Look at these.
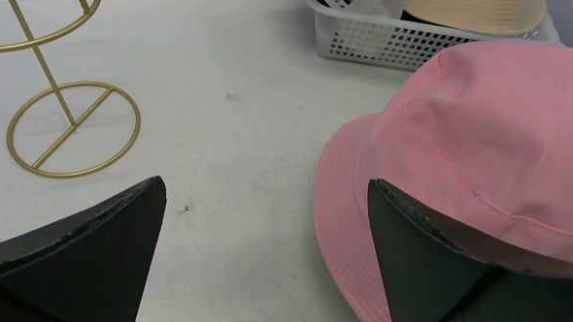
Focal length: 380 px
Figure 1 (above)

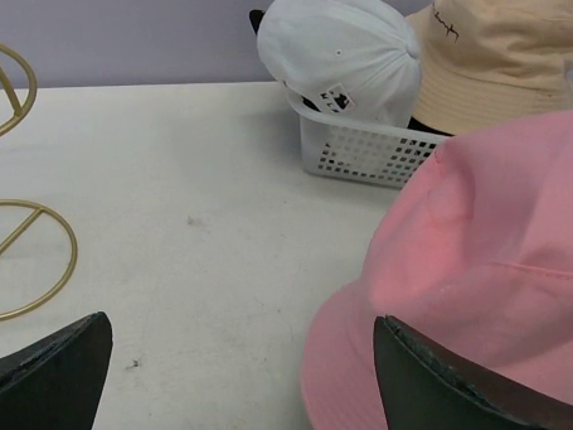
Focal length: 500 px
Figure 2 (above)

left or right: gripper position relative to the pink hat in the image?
left

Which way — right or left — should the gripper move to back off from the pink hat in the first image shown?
left

